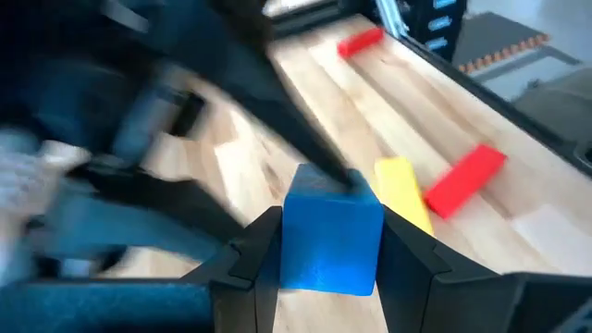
Measured from the camera's view, what's the offset of the blue block at pixel 331,220 from the red block at pixel 479,165 in left/right, up/down and forward/back? (Unit: inches) Roughly is fine.
6 in to the left, 1 in down, 8 in back
Do you think the blue block at pixel 331,220 is narrow enough for the gripper fingers if they open to 3 in?
yes
Which is it for the blue block at pixel 331,220 to reach the yellow block at pixel 400,193: farther from the camera, or closer to it?
farther
Check this for me: is the red block at pixel 479,165 narrower than 2.6 in?
yes
